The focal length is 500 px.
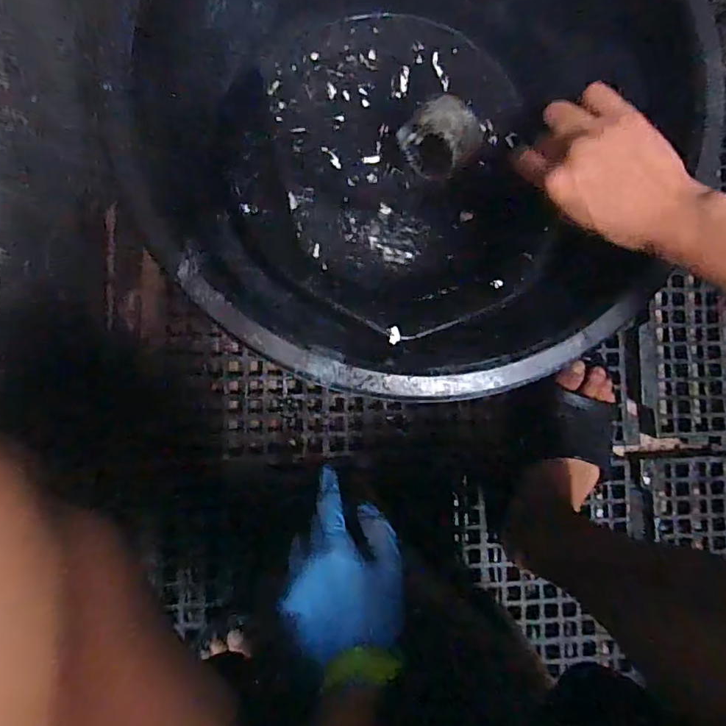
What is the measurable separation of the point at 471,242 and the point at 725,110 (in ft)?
1.356

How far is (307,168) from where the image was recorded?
597 millimetres

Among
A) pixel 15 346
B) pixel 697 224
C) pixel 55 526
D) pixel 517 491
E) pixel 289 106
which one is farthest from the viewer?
pixel 517 491

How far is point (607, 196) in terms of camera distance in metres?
0.333

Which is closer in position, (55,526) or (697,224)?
(697,224)

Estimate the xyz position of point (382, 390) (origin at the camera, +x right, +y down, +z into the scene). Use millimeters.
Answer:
(18, 18, 421)

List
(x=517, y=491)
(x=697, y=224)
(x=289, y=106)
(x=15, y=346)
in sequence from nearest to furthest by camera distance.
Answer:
(x=697, y=224)
(x=15, y=346)
(x=289, y=106)
(x=517, y=491)

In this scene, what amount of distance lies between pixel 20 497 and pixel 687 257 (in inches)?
18.13

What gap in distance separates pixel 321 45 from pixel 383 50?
8.1cm

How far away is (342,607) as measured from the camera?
44.8 cm

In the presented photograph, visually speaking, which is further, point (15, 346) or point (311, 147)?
point (311, 147)

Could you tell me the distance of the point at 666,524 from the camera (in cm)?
70.1

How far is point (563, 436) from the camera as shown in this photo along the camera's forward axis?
628 millimetres

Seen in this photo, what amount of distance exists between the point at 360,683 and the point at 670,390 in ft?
1.768

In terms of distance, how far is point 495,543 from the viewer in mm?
679

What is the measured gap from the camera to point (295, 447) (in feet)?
2.193

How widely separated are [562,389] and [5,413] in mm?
576

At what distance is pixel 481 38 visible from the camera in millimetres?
591

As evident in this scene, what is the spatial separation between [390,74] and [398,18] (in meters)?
0.075

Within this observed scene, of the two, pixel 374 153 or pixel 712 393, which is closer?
pixel 374 153

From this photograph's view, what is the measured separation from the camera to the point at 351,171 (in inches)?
24.05

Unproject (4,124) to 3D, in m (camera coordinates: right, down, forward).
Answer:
(-0.314, -0.212, 0.422)

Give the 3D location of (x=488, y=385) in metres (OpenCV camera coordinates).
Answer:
(0.105, 0.014, 0.423)
